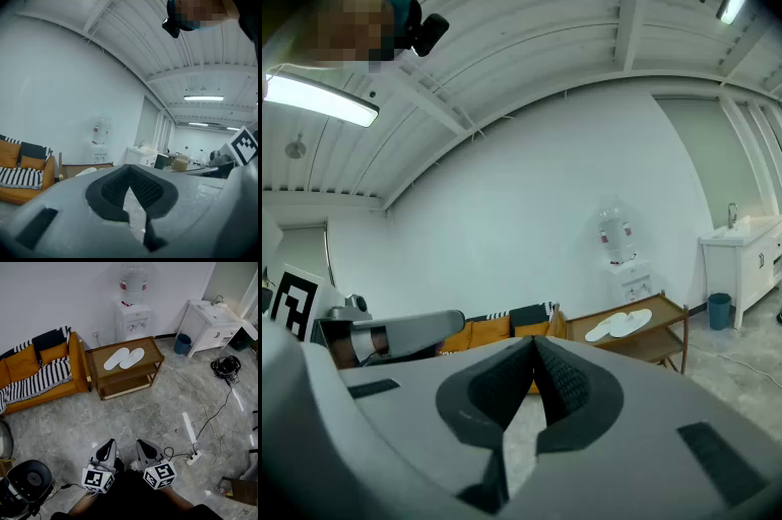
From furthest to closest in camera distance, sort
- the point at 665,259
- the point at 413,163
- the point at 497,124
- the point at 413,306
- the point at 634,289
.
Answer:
1. the point at 413,306
2. the point at 413,163
3. the point at 497,124
4. the point at 665,259
5. the point at 634,289

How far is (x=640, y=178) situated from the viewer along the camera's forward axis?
3.641 feet

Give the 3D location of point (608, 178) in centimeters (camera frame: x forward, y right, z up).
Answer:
(120.7, 80.1, 77.3)

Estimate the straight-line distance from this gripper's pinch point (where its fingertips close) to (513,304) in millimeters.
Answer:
1603

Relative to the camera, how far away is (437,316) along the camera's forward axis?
0.441ft

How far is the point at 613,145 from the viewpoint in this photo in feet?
3.766

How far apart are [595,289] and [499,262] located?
1013 mm

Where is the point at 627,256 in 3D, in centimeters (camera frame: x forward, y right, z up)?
(105.4, 83.7, 3.0)

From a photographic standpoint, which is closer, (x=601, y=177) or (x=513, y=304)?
(x=601, y=177)

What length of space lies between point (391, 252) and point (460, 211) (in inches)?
66.26

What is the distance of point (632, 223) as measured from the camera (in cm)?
118.7

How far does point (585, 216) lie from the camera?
4.324 feet

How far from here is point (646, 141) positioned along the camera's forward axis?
1028 millimetres

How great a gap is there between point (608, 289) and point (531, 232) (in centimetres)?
92.2

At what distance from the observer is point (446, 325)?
0.450ft

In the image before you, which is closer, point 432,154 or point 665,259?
point 665,259

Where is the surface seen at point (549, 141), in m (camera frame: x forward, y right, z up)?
(1.340, 0.259, 1.225)

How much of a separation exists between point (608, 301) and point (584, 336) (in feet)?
2.540

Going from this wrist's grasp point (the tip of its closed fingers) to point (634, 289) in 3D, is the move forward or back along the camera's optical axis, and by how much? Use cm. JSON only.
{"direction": "forward", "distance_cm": 89.0}

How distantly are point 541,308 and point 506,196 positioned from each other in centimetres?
121.0

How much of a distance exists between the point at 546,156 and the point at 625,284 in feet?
4.554

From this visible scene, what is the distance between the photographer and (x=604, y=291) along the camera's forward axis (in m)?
1.332

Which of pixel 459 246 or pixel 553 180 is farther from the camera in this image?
pixel 459 246

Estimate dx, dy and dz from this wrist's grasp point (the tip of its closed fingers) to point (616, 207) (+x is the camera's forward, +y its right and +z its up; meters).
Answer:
(0.911, 0.721, 0.460)

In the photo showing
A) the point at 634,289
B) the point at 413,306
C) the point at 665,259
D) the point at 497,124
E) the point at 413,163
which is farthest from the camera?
the point at 413,306

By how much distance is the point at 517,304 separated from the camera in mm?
1632

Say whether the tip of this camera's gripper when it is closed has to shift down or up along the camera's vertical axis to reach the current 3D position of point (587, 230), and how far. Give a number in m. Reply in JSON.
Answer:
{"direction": "up", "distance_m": 0.324}
